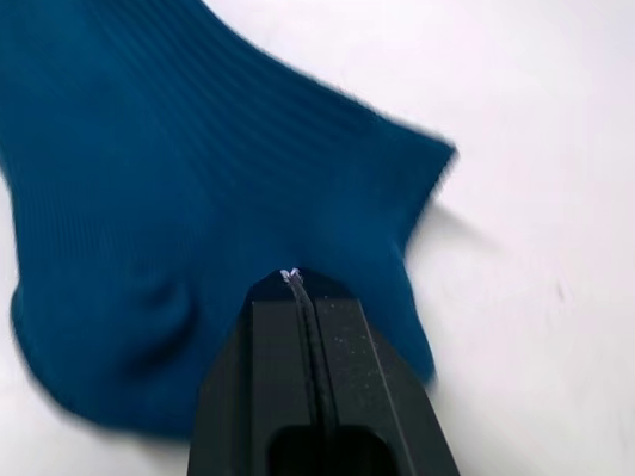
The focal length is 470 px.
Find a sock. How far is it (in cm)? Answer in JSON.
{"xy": [177, 167], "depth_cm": 12.0}
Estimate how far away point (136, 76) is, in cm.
14.1
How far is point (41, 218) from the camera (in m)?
0.111
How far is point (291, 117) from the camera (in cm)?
11.7
